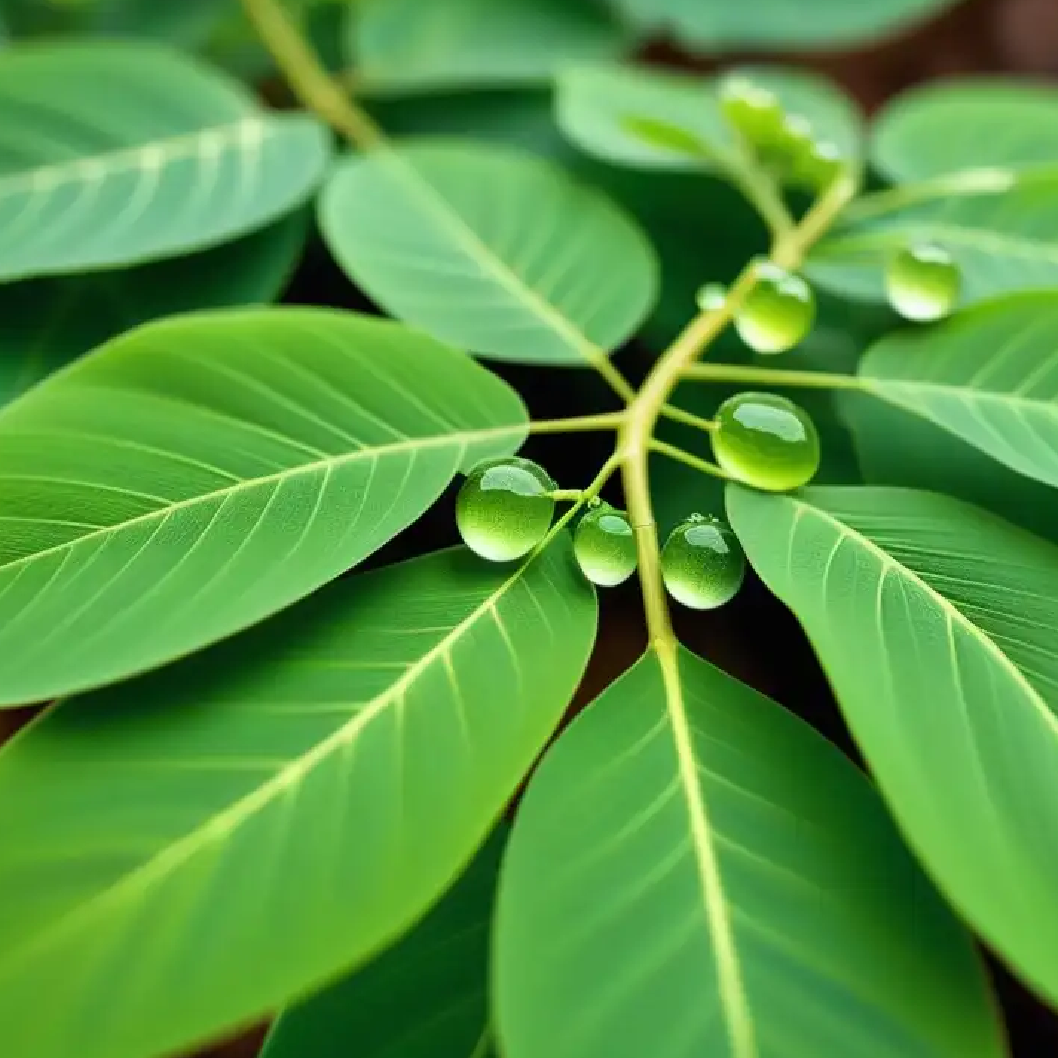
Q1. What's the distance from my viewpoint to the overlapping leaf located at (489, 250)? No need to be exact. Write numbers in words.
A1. Fifteen centimetres

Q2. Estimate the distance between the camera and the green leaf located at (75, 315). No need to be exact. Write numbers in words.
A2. Fifteen centimetres

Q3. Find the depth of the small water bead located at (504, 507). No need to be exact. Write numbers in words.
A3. Twelve centimetres

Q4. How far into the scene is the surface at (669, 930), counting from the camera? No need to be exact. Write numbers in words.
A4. Ten centimetres

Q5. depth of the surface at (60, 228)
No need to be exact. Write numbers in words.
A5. Fifteen centimetres

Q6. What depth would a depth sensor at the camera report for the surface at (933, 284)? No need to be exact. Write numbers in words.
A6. Fourteen centimetres

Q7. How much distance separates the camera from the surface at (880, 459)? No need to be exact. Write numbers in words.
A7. Fourteen centimetres

